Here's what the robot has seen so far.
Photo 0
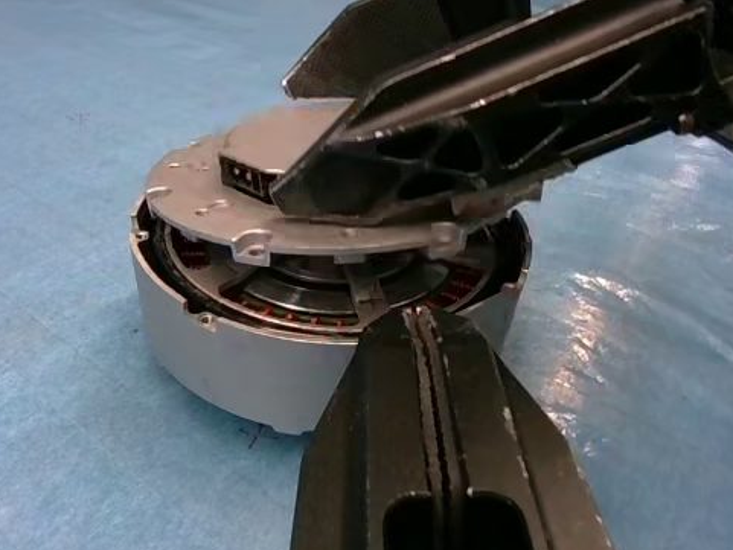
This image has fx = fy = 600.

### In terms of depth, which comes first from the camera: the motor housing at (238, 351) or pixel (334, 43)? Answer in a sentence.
It looks like the motor housing at (238, 351) is nearer.

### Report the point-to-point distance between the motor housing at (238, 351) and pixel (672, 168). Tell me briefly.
Close to 251 mm.

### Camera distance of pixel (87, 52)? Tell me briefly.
Estimated at 327 mm.

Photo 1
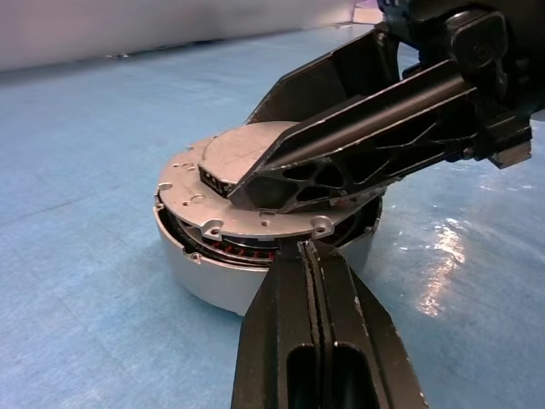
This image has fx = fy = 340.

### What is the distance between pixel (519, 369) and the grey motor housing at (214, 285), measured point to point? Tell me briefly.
Straight line: 111 mm.

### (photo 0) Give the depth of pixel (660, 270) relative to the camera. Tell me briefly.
Looks like 212 mm.

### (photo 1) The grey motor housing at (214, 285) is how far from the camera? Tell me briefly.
Estimated at 120 mm.

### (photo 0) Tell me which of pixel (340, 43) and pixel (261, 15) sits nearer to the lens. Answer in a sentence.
Pixel (340, 43) is closer.

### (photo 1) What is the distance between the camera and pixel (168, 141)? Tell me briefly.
274 mm.

